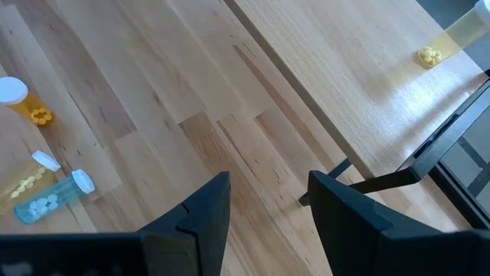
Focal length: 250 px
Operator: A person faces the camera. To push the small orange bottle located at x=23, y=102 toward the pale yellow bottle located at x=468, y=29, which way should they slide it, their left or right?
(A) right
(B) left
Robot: (B) left
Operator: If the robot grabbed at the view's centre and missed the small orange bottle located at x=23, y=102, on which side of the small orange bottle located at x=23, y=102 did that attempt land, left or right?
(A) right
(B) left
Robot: (A) right
